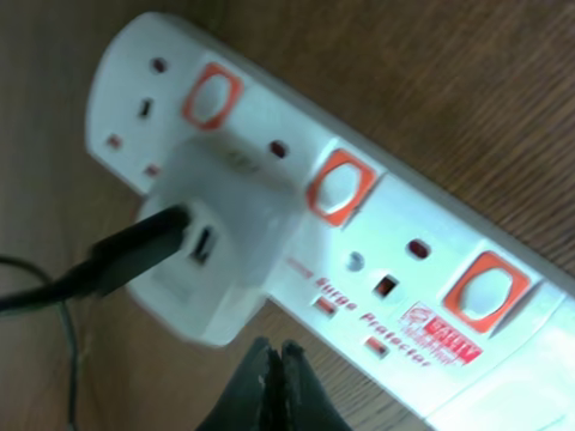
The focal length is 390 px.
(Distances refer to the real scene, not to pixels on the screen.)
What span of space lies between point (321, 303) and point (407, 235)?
4.2 centimetres

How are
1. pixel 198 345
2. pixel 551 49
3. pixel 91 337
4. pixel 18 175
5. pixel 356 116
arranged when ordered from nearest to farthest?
pixel 551 49
pixel 356 116
pixel 198 345
pixel 18 175
pixel 91 337

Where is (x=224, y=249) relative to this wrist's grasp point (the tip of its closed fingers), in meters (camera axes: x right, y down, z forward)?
(-0.016, -0.025, 0.017)

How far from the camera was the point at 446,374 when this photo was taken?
0.131 metres

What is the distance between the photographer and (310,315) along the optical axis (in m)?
0.148

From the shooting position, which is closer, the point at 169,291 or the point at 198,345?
the point at 169,291

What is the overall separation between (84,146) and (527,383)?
22.7 centimetres

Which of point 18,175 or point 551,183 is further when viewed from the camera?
point 18,175

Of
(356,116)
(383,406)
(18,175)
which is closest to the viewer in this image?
(356,116)

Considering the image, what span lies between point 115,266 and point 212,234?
2.7cm

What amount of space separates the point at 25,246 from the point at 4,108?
99mm

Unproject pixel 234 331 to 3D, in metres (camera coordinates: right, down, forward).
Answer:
(-0.018, 0.040, 0.134)

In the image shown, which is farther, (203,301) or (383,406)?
(383,406)

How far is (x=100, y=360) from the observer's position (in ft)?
0.924

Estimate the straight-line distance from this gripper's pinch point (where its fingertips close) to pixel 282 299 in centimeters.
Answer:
5.6

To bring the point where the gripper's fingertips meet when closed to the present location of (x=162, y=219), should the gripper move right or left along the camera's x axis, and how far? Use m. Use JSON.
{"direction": "left", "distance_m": 0.032}

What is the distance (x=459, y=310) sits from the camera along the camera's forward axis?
0.398 feet

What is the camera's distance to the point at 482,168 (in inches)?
5.08

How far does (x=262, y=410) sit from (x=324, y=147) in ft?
0.280

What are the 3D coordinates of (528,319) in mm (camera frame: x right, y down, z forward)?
(71, 30, 115)

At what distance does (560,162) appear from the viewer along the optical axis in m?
0.119

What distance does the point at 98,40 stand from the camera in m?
0.183

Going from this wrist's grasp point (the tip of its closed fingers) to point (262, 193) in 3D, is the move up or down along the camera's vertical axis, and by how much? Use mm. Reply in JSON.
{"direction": "up", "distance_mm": 41}

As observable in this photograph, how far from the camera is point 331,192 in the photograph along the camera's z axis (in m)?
0.128

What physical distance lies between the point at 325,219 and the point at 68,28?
0.165 metres

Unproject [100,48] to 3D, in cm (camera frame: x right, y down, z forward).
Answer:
(-9.1, -8.1, 18.5)

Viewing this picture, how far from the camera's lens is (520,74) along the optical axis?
0.116m
